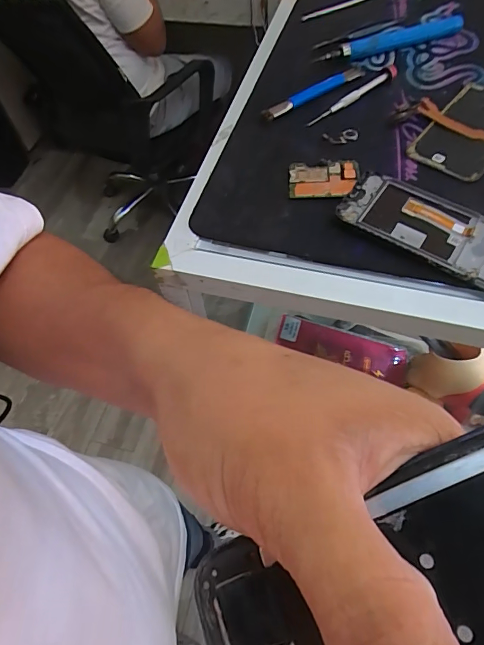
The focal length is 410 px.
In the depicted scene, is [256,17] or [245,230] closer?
[245,230]

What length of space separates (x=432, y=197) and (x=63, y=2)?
1.168m

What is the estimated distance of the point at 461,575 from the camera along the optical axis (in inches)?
3.82

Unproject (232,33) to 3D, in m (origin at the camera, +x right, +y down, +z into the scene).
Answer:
(-0.032, -1.002, 1.421)

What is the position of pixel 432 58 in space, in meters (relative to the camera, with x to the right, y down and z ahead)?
(0.227, -0.315, 0.488)

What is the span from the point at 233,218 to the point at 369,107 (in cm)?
21.5

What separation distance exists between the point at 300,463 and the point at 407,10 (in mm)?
688

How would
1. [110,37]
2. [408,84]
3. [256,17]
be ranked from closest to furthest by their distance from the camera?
[408,84] < [110,37] < [256,17]

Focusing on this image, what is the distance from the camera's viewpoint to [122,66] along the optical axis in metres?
1.204

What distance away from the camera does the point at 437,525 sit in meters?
0.102

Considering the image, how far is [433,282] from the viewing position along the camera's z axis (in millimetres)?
320

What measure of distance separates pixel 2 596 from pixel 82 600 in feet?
0.208

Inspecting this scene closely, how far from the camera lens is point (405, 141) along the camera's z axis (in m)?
0.409

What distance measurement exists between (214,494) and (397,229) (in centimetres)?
29.7

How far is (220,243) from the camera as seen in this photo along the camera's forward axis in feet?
1.173

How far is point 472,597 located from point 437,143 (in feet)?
1.361

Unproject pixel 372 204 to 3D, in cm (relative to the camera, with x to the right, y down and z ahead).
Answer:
(11.4, -10.3, 35.7)

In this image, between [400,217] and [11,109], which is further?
[11,109]

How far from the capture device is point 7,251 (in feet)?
0.819

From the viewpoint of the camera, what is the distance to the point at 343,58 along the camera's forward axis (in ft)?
1.598

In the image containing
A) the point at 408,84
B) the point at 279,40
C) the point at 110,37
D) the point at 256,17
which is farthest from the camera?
the point at 256,17

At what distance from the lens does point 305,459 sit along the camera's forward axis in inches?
3.88

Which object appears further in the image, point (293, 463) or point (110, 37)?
point (110, 37)
